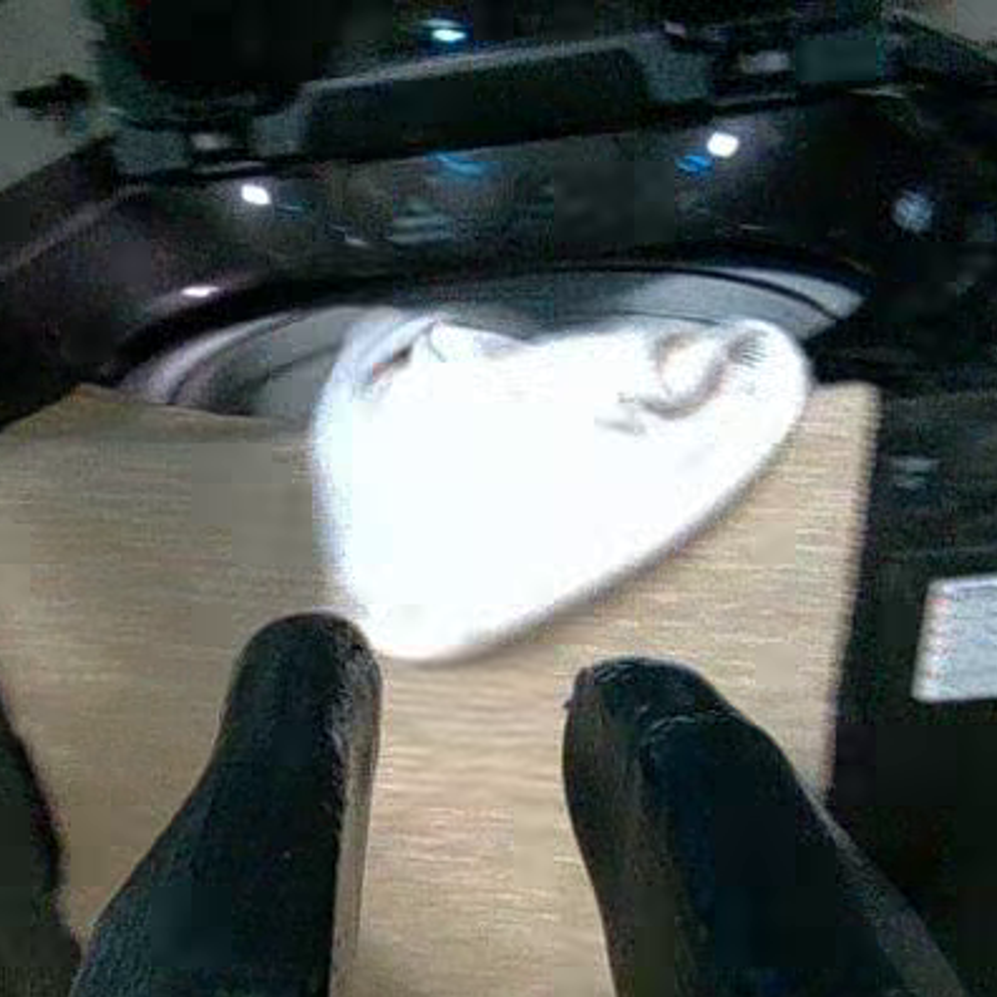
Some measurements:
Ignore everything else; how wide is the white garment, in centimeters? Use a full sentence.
To grasp the white garment, the gripper must open about 8.7 centimetres.
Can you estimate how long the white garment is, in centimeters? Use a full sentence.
The estimated length of the white garment is 13.7 centimetres.
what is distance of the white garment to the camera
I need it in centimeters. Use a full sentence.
Seen from the camera, the white garment lies at a depth of 32.0 centimetres.
